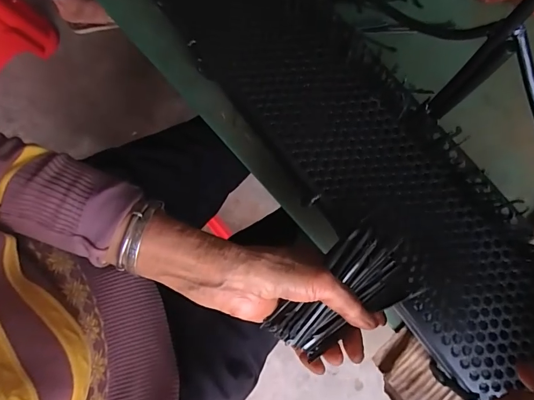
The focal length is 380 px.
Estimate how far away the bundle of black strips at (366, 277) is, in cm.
31.8
